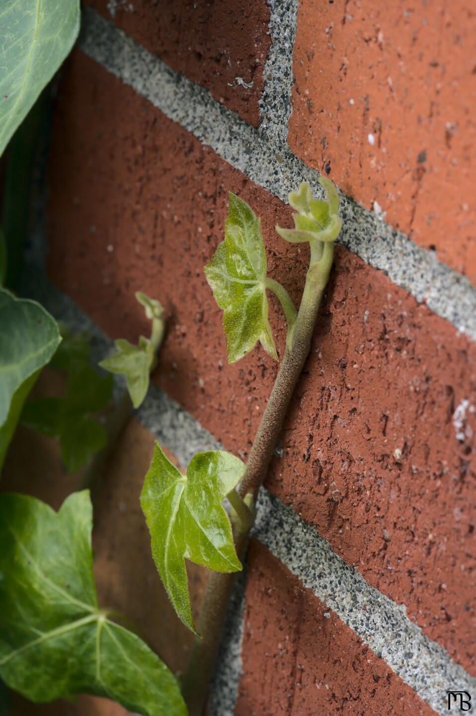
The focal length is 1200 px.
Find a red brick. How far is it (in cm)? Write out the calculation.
Position in the image: (341, 378)
Edge pixels: (58, 107), (474, 636)
Size in the image = √((474 − 58)² + (636 − 107)²) = 673 px
True size ≈ 17.3 cm
Depth = focal length × true size ÷ size in the image = 1200 × 17.3 ÷ 673 = 30.8 cm
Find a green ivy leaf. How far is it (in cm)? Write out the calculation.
Position in the image: (190, 520)
Edge pixels: (183, 621), (195, 455)
Size in the image = √((195 − 183)² + (621 − 455)²) = 166 px
True size ≈ 4.1 cm
Depth = focal length × true size ÷ size in the image = 1200 × 4.1 ÷ 166 = 29.6 cm
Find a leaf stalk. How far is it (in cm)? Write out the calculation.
Position in the image: (284, 304)
Edge pixels: (268, 276), (290, 345)
Size in the image = √((290 − 268)² + (345 − 276)²) = 72 px
True size ≈ 1.8 cm
Depth = focal length × true size ÷ size in the image = 1200 × 1.8 ÷ 72 = 30.0 cm
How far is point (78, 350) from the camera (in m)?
0.403
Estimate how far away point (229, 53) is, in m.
0.313
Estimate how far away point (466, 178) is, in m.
0.250
